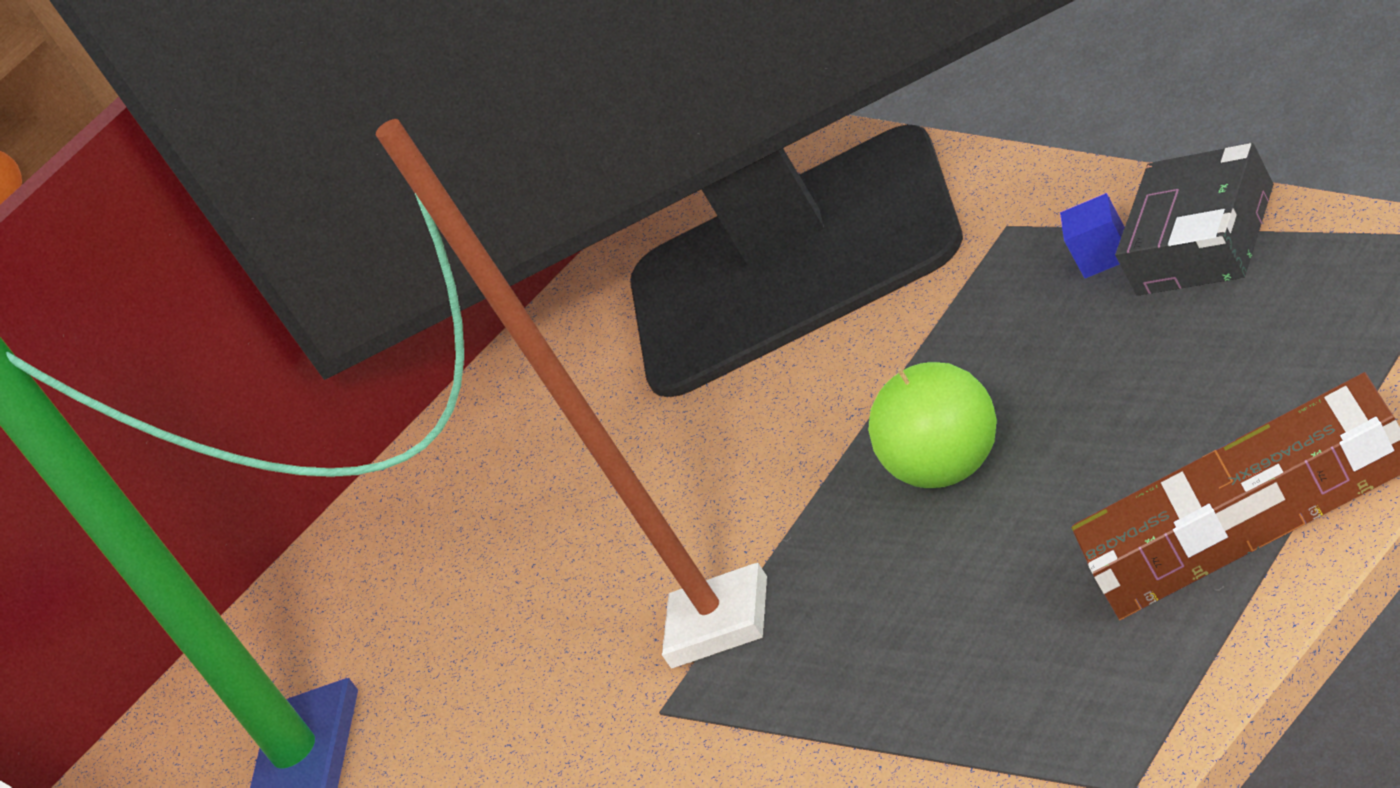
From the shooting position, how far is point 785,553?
1.859 m

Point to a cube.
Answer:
(1093,234)

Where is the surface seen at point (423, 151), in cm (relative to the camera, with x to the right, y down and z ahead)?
(-17.1, -15.0, 201.3)

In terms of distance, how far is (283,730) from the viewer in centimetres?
189.6

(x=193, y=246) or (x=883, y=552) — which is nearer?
(x=883, y=552)

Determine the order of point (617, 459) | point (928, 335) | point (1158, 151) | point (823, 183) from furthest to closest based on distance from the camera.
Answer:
point (1158, 151), point (823, 183), point (928, 335), point (617, 459)

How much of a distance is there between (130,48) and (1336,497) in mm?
774

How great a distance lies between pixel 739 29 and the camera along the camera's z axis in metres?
1.989

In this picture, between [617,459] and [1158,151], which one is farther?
[1158,151]

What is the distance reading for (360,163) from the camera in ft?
6.603

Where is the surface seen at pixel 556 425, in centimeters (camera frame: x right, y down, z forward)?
(-9.2, 2.0, 208.2)

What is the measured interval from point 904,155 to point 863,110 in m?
1.394

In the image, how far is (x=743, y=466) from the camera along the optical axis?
1948mm

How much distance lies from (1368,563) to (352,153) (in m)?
0.709

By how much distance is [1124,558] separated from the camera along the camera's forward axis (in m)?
1.656

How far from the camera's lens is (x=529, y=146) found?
2.018 metres

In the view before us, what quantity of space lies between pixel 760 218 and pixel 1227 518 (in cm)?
51.1

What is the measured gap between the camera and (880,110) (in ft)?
11.394
